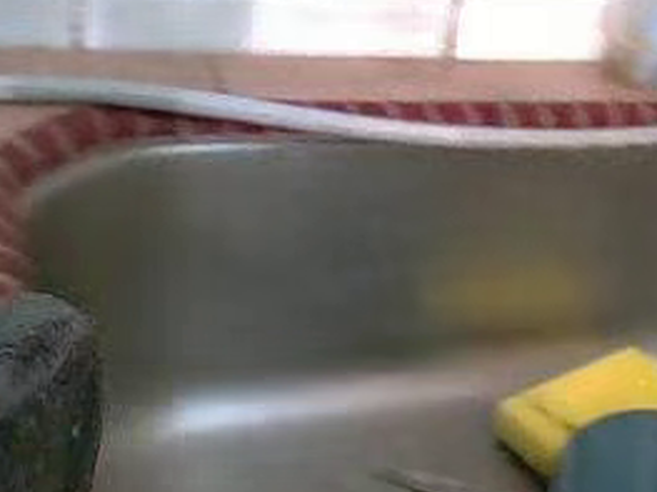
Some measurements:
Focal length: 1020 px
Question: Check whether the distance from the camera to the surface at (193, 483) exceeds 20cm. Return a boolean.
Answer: True

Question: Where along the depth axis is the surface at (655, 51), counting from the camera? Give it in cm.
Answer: 50.8

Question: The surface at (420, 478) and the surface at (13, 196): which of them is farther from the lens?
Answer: surface at (420, 478)

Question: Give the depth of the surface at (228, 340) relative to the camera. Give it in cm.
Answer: 45.7

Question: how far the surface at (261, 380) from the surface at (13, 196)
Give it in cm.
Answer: 16.5

